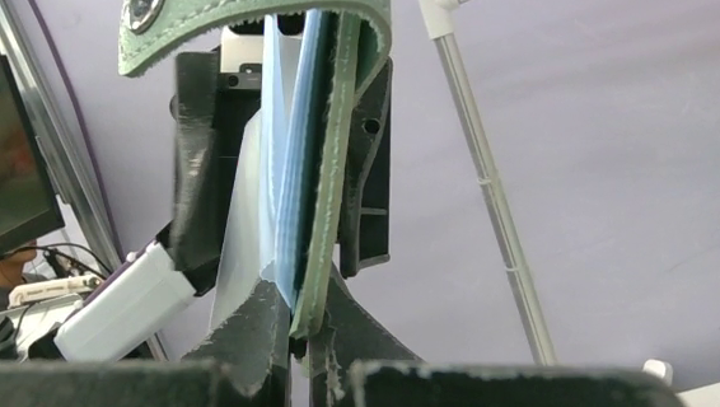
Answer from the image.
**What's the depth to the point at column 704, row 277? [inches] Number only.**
28.8

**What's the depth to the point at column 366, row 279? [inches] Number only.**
29.8

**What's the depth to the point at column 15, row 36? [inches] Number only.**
27.0

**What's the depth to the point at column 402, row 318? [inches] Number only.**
30.1

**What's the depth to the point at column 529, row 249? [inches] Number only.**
29.0

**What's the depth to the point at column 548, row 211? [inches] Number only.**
28.5

